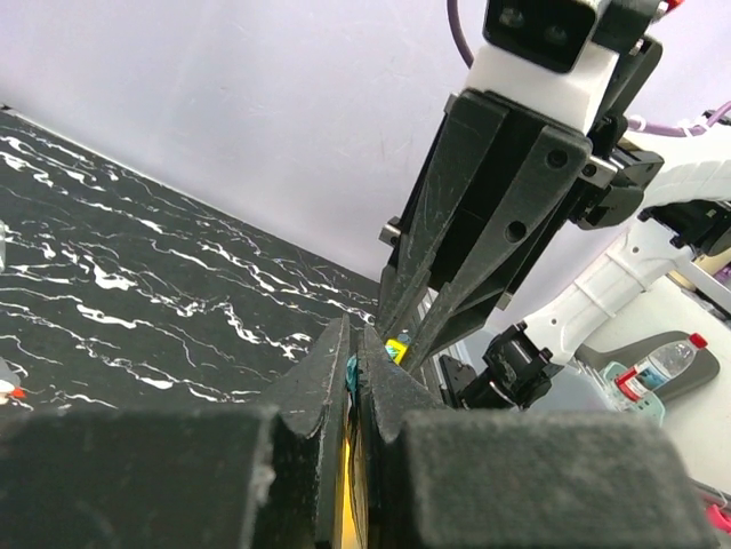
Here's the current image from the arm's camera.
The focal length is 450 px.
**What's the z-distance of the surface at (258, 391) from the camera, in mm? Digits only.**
449

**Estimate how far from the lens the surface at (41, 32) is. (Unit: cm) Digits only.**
59.2

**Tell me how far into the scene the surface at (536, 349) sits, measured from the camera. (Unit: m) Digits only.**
0.553

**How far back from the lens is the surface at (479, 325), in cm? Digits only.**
22.8

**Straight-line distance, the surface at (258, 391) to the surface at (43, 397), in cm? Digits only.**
18.2

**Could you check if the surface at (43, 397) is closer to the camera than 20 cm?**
No

